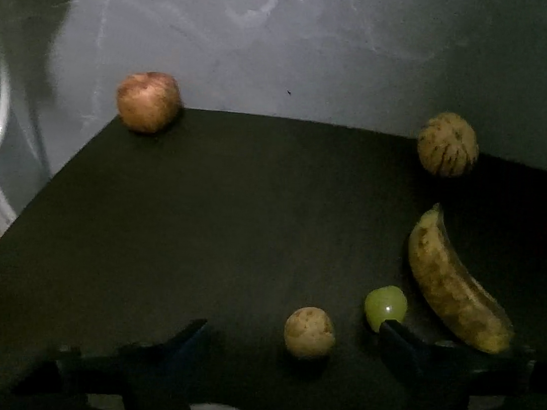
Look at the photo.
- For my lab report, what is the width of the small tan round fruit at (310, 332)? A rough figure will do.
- Around 1 in.
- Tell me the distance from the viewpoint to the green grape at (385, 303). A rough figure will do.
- Around 8 in.
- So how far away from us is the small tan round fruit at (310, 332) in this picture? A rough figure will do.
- Around 7 in.
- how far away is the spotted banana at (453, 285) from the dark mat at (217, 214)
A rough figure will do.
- Around 7 in.
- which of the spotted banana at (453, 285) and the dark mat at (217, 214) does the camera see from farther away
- The dark mat.
